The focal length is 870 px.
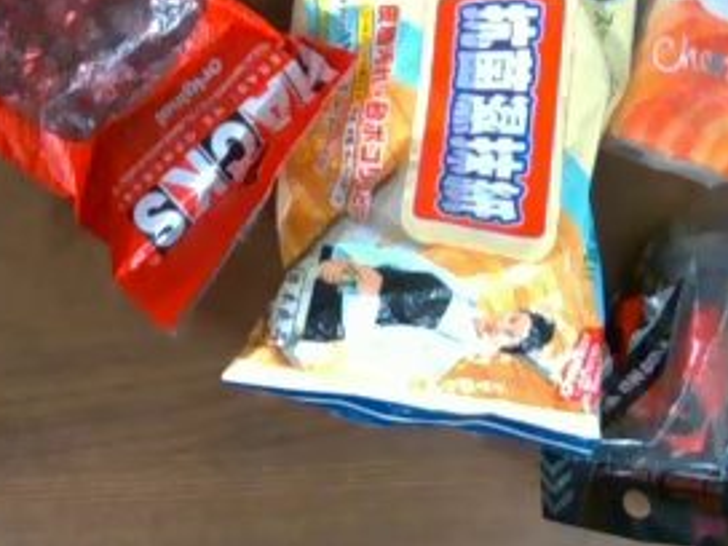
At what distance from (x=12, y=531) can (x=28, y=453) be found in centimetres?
3.1

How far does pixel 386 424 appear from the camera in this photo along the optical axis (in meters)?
0.334

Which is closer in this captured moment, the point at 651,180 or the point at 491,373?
the point at 491,373

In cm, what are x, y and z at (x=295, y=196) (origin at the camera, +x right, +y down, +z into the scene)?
(-2.5, -2.7, 30.6)

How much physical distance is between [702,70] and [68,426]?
0.264 m

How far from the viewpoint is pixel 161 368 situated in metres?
0.328

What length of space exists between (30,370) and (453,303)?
163mm

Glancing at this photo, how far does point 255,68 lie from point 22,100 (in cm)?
8.2

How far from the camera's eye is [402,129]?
301mm

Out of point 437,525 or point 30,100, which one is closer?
point 30,100

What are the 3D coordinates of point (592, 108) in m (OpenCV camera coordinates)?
(0.074, -0.054, 0.298)

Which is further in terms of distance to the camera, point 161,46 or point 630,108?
point 630,108

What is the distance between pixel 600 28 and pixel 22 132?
202 millimetres

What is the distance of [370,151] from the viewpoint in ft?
0.988

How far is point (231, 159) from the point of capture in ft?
0.958

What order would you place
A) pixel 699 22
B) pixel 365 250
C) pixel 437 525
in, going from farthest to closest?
pixel 437 525
pixel 699 22
pixel 365 250

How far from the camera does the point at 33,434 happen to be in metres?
0.323

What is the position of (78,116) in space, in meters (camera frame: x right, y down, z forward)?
(-0.100, -0.055, 0.296)

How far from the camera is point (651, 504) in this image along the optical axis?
0.333 m

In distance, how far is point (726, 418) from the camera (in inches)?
12.90

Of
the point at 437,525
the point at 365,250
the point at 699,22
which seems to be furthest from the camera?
the point at 437,525

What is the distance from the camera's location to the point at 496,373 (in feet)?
0.987

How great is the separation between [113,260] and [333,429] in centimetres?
10.6
